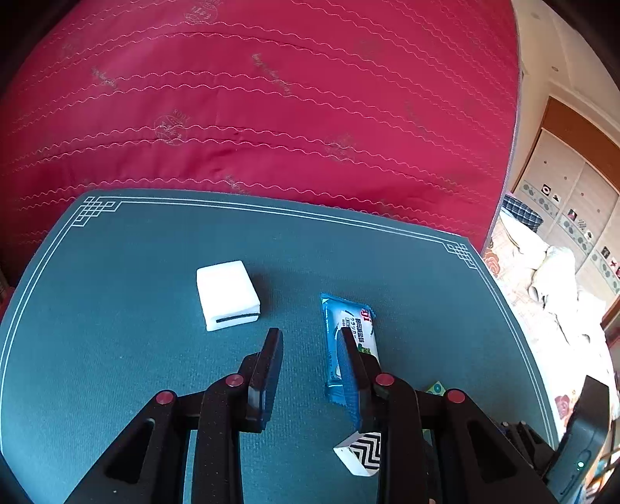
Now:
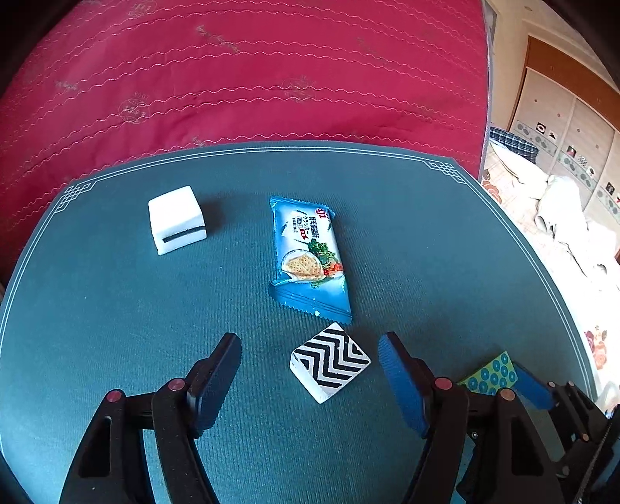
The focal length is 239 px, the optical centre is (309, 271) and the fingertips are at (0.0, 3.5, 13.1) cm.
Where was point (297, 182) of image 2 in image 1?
[335, 264]
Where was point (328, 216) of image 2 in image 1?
[370, 318]
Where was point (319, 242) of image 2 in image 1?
[364, 348]
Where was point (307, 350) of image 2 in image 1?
[358, 445]
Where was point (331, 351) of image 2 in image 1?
[374, 445]
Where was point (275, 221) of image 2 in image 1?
[327, 320]
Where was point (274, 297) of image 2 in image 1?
[327, 395]
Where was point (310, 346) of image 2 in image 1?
[361, 442]
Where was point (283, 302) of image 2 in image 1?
[334, 399]
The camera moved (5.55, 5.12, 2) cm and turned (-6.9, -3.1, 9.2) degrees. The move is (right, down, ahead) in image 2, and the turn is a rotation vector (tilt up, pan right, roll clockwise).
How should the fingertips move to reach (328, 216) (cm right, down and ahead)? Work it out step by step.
Match in image 1: (370, 318)
Lens distortion: small
Without the rotation = (370, 318) rotated by (6.9, 3.1, -9.2) degrees = (387, 278)
Parallax in y = 278 - 216 = 62 px
Pixels from centre = 278 - 271 = 7 px
Depth = (focal length * move down - pixels from centre * move ahead) / parallax = (239 * 5.12 - 7 * 2) / 62 = (1223.68 - 14) / 62 = 1209.68 / 62 = 19.5 cm
Right of the camera = (x - centre x) * depth / focal length = (328 - 309) * 19.5 / 239 = 1.6 cm
Down from the camera = (y - centre y) * depth / focal length = (216 - 271) * 19.5 / 239 = -4.5 cm
From the fingertips = (right, down, depth) - fingertips = (1.6, -4.5, 19.5) - (0.0, 3.5, 13.1) = (1.6, -8.0, 6.4) cm
Between the fingers? no
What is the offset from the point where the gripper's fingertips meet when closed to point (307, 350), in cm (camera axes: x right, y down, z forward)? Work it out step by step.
Match in image 1: (358, 445)
Lens distortion: too large to triangulate
Estimated depth ~ 11.6 cm
Right of the camera ~ -0.1 cm
Down from the camera ~ 4.0 cm
From the fingertips = (right, down, depth) - fingertips = (-0.1, 4.0, 11.6) - (0.0, 3.5, 13.1) = (-0.1, 0.5, -1.5) cm
Between the fingers? yes
